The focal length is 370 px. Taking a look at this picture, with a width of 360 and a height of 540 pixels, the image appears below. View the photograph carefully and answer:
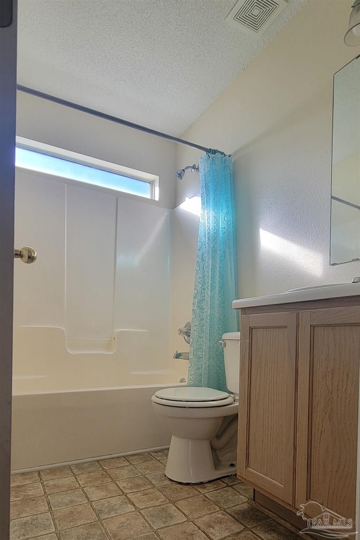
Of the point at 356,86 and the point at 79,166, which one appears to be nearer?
the point at 356,86

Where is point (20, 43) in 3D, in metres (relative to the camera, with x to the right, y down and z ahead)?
(-0.97, -1.39, 2.24)

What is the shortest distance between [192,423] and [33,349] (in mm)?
1347

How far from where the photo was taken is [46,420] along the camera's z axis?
1.99m

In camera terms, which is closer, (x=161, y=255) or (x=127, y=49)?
(x=127, y=49)

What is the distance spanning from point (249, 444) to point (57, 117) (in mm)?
2611

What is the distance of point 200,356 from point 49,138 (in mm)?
1962

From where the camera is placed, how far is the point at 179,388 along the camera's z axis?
2062 millimetres

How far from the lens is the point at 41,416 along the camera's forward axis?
1.98 m

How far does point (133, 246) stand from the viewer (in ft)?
9.98

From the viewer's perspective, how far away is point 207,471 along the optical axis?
71.7 inches

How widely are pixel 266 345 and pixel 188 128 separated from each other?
2272mm

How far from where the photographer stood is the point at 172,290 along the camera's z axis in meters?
3.15

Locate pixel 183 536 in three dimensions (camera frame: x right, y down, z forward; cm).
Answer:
(1, 97, 133)

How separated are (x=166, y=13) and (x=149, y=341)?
2240mm

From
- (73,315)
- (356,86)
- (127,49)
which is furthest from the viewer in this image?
(73,315)

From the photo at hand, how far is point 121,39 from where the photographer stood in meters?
2.20

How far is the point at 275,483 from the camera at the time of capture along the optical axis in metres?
1.30

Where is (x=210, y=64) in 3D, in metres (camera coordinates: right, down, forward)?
(0.20, -1.35, 2.40)

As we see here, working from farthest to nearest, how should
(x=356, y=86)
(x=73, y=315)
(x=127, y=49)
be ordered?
(x=73, y=315) > (x=127, y=49) > (x=356, y=86)

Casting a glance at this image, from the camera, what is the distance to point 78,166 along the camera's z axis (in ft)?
9.71

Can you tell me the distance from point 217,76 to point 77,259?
165 cm

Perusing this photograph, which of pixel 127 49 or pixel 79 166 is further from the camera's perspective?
pixel 79 166
